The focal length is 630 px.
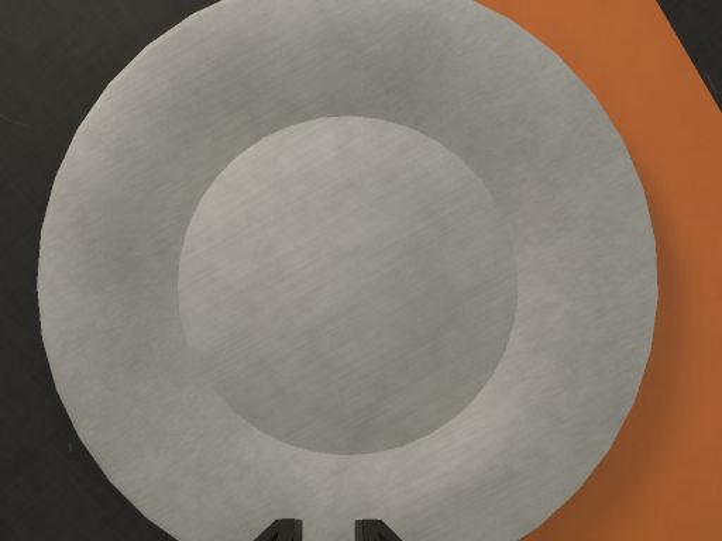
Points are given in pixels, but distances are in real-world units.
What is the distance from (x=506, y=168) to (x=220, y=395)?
165 mm

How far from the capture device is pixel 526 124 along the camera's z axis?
27.2cm

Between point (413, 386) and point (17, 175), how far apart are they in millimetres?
206

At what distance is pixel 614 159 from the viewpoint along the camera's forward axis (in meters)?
0.268

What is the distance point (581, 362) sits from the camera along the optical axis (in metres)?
0.278

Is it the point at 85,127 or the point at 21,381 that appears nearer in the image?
the point at 85,127

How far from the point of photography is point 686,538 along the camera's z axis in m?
0.295

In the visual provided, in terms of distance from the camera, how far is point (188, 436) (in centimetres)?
28.3

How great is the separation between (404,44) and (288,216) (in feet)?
0.295

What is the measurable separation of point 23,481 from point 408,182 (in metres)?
0.228

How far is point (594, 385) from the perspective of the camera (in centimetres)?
27.6

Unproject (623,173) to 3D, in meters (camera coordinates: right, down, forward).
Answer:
(0.112, -0.041, 0.268)

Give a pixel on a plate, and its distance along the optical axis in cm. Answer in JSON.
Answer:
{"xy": [347, 274], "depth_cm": 28.5}

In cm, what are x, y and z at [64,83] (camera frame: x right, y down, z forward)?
(-13.5, -8.5, 28.6)

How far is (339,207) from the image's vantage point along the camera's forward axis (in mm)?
283

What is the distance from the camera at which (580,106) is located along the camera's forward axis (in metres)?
0.267

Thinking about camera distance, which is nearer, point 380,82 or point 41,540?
point 380,82
